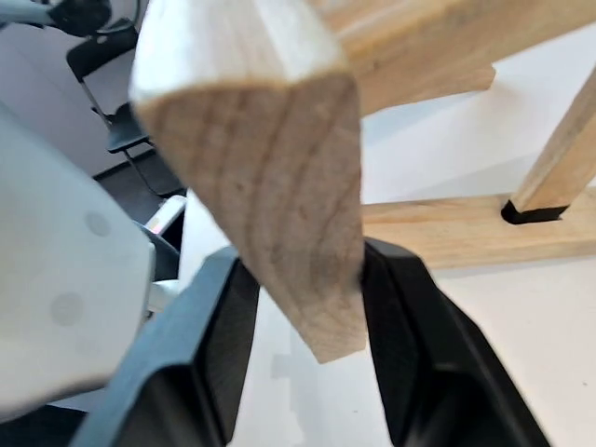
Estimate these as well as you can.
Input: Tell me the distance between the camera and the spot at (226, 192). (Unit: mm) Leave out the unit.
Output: 54
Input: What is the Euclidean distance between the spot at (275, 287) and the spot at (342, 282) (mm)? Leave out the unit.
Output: 20
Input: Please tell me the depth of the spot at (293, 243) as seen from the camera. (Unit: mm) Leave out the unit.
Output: 65
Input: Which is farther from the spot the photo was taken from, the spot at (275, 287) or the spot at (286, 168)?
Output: spot at (275, 287)
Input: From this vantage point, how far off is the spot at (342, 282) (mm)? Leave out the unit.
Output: 82
